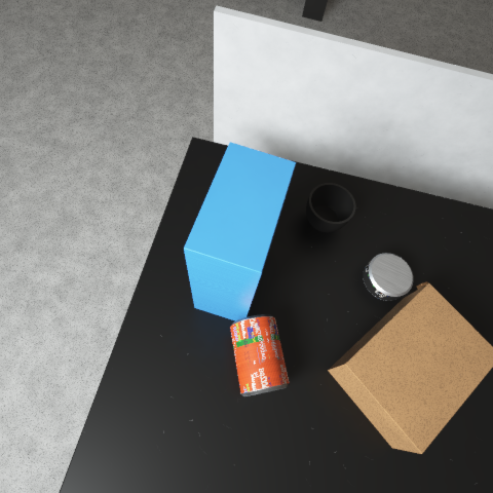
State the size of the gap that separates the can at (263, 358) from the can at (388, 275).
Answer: 19.3 centimetres.
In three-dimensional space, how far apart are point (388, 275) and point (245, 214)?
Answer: 35.0 centimetres.
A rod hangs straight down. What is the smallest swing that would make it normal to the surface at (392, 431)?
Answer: 90 degrees.
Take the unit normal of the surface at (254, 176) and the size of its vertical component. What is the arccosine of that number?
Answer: 0 degrees.
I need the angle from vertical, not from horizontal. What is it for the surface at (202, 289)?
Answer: 0 degrees.
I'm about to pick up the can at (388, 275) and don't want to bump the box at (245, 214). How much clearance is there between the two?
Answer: 18.6 centimetres.
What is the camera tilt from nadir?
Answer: 25 degrees.
